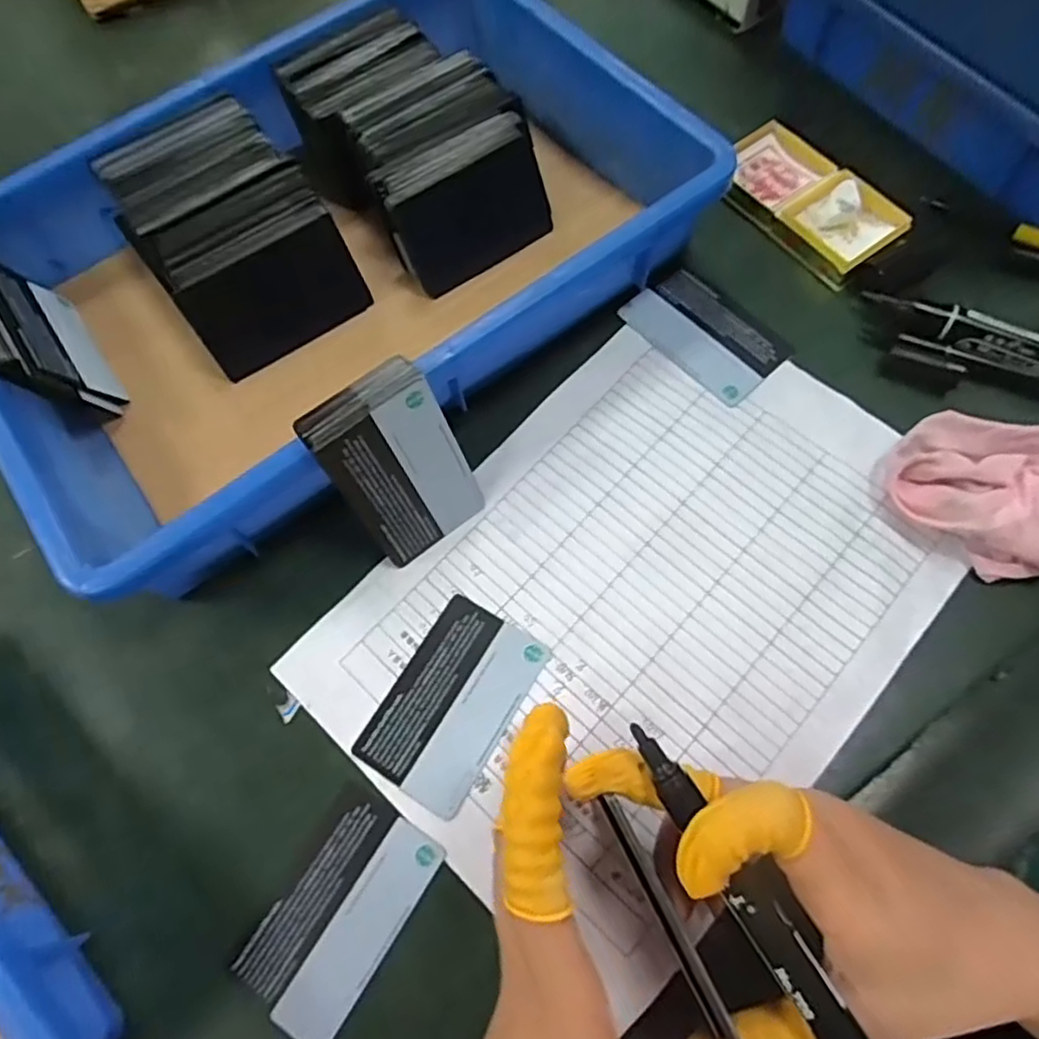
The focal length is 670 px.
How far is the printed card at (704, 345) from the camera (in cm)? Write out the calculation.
Opposite edges: (643, 290), (760, 384)
Real size ~ 8.2 cm
Size in pixels = sqrt((760 - 643)**2 + (384 - 290)**2) = 150 px
Distance = focal length * real size / size in pixels = 670 * 8.2 / 150 = 36.6 cm
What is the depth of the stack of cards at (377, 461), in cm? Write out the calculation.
Opposite edges: (346, 387), (451, 531)
Real size ~ 8.0 cm
Size in pixels = sqrt((451 - 346)**2 + (531 - 387)**2) = 178 px
Distance = focal length * real size / size in pixels = 670 * 8.0 / 178 = 30.1 cm
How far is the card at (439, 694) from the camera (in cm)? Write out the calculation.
Opposite edges: (514, 625), (403, 792)
Real size ~ 9.0 cm
Size in pixels = sqrt((514 - 403)**2 + (792 - 625)**2) = 201 px
Distance = focal length * real size / size in pixels = 670 * 9.0 / 201 = 30.0 cm
